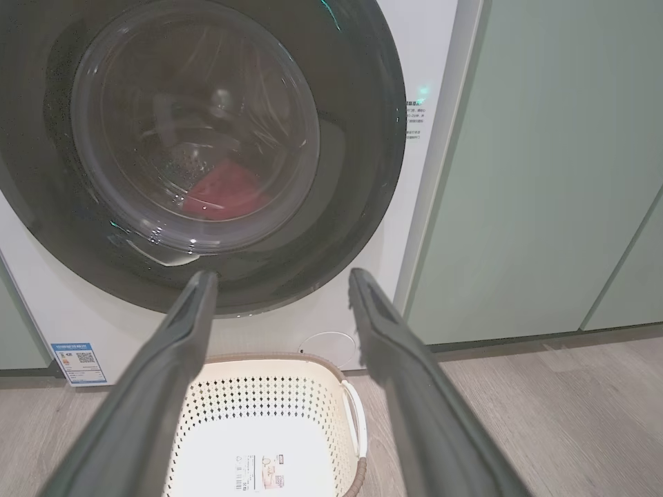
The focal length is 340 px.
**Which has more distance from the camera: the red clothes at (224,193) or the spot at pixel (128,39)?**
the red clothes at (224,193)

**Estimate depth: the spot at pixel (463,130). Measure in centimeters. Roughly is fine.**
46 centimeters

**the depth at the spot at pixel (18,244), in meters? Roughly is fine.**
0.42 meters

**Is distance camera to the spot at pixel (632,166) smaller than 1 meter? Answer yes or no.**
yes

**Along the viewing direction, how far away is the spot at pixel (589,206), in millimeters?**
591 millimeters

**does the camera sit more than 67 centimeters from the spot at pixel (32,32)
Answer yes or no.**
no

